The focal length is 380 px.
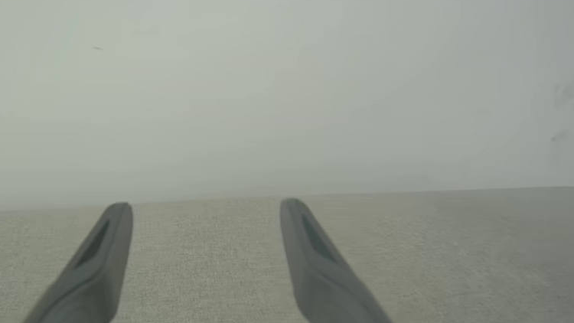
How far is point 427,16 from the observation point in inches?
24.87

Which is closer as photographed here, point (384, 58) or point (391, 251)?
point (391, 251)

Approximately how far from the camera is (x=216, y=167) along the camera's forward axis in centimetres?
61.4

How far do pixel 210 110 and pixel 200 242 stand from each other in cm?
27.6

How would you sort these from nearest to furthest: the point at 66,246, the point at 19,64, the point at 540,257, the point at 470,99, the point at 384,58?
1. the point at 66,246
2. the point at 540,257
3. the point at 19,64
4. the point at 384,58
5. the point at 470,99

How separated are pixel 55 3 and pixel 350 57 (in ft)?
1.42

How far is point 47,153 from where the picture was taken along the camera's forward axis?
0.53m

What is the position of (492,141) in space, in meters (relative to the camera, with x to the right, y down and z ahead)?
(0.382, -0.036, 0.772)

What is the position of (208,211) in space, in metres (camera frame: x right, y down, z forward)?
(-0.088, 0.057, 0.419)

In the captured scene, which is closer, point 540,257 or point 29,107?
point 540,257

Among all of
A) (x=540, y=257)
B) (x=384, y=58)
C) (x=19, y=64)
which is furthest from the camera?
(x=384, y=58)

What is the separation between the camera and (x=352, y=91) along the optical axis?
63.9 cm

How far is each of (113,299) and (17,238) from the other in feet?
1.13

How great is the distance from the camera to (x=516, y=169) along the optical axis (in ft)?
2.68

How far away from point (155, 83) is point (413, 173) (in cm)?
49.0

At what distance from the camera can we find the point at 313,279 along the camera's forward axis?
0.08 metres

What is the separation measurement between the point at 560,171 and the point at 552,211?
43.6 centimetres

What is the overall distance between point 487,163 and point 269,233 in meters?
0.57

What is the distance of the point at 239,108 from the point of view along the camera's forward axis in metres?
0.59

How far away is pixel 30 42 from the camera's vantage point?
0.47m

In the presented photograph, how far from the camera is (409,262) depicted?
35.6cm

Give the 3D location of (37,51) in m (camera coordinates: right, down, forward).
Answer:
(-0.340, -0.154, 0.475)

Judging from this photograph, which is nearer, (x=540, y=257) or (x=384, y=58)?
(x=540, y=257)
